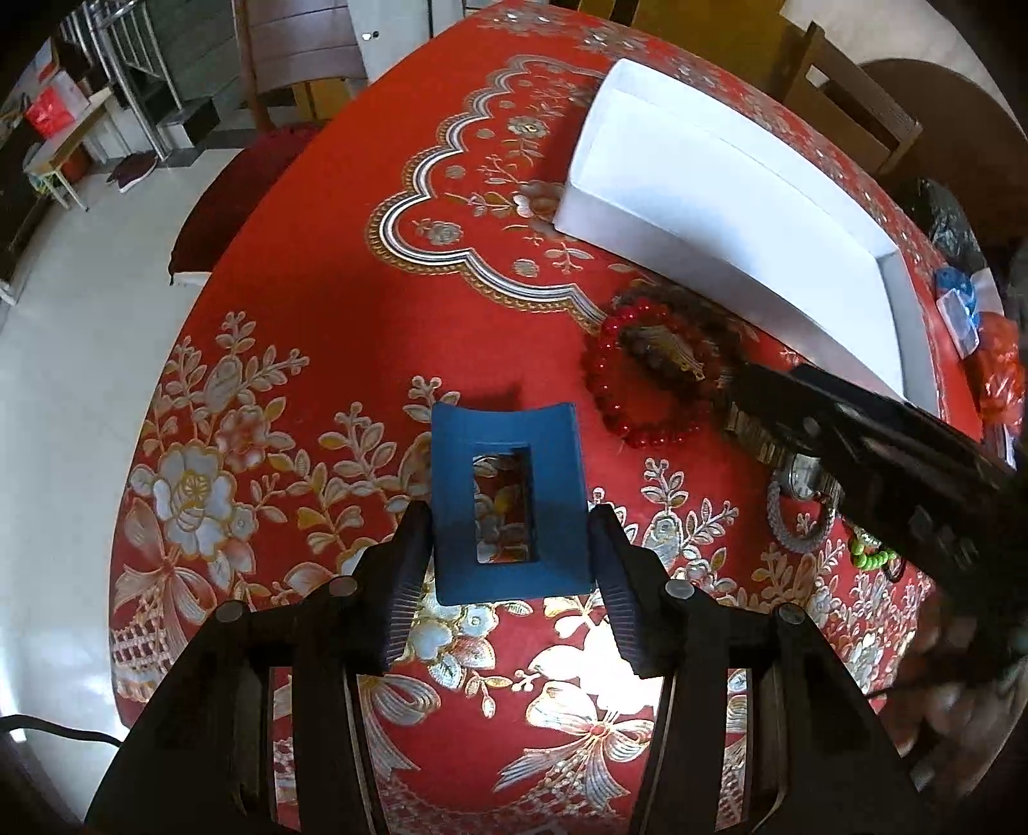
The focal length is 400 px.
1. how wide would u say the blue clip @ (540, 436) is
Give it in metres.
About 0.047 meters across.
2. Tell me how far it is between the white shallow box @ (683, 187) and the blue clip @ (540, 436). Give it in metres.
About 0.205 meters, straight-line.
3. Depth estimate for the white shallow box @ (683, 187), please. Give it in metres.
Somewhere near 0.208 meters.
